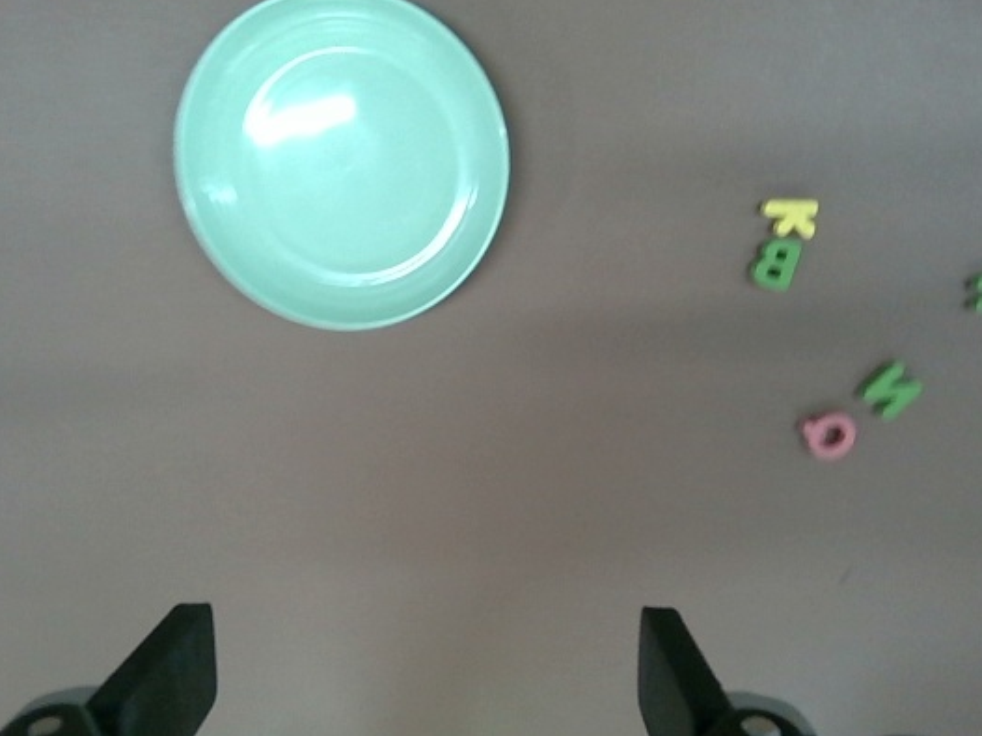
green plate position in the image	(343, 159)
